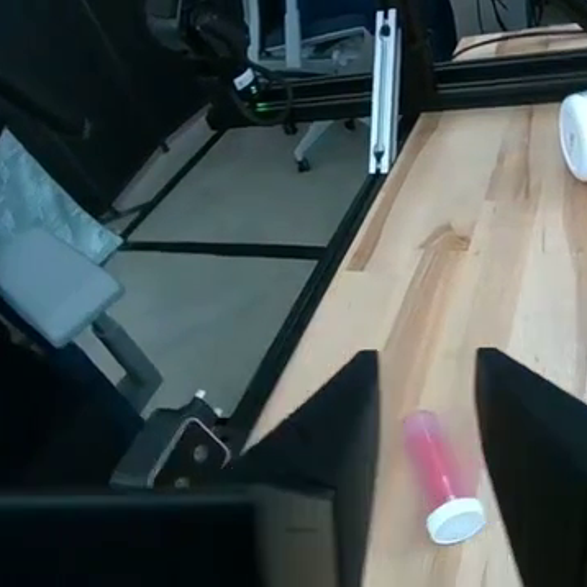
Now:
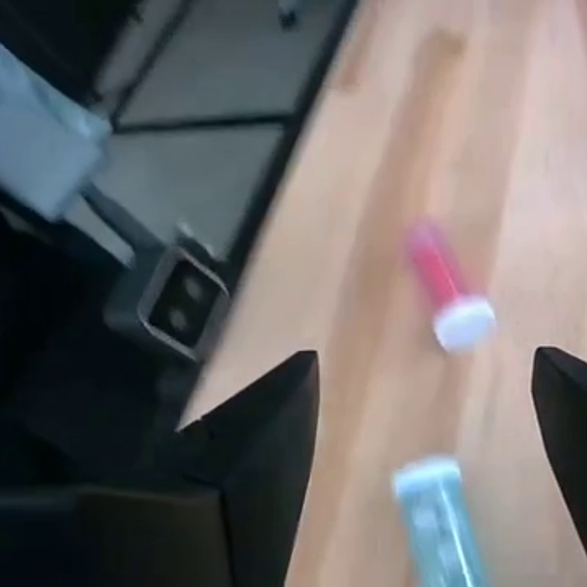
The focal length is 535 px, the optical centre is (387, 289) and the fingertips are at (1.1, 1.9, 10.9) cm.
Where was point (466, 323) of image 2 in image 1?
[458, 522]
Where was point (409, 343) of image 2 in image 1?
[399, 536]
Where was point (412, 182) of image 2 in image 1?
[413, 369]
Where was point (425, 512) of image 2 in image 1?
out of view
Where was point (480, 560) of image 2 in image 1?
out of view
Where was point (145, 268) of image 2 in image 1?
[158, 430]
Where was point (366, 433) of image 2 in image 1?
out of view
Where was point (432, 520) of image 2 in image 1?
out of view
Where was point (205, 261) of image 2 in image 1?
[213, 423]
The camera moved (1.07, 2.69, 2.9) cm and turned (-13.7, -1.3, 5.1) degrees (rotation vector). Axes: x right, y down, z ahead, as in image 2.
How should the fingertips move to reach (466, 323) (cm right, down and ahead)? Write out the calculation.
Match in image 1: (458, 522)
Lens distortion: small
Corrected for the turn = (458, 522) rotated by (13.7, 1.3, -5.1) degrees = (479, 375)
Parallax in y = 375 - 323 = 52 px
Pixels from centre = 375 - 289 = 86 px
Depth = (focal length · move down - pixels from centre · move ahead) / parallax = (535 · 2.69 - 86 · 2.9) / 52 = (1439.15 - 249.4) / 52 = 1189.75 / 52 = 22.9 cm
Right of the camera = (x - centre x) · depth / focal length = (466 - 387) · 22.9 / 535 = 3.4 cm
Down from the camera = (y - centre y) · depth / focal length = (323 - 289) · 22.9 / 535 = 1.5 cm
From the fingertips = (right, down, depth) - fingertips = (3.4, 1.5, 22.9) - (1.1, 1.9, 10.9) = (2.3, -0.4, 12.0) cm
Would closing now pinch that exact spot? no
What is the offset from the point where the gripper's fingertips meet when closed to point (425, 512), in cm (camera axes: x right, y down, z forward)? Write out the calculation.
Match in image 1: out of view, so can't triangulate
Depth by eye ≈ 20.8 cm
Right of the camera = (x - centre x) · depth / focal length = (425 - 387) · 20.8 / 535 = 1.5 cm
Down from the camera = (y - centre y) · depth / focal length = (512 - 289) · 20.8 / 535 = 8.7 cm
From the fingertips = (right, down, depth) - fingertips = (1.5, 8.7, 20.8) - (1.1, 1.9, 10.9) = (0.4, 6.8, 9.9) cm
Would closing now pinch that exact spot? no
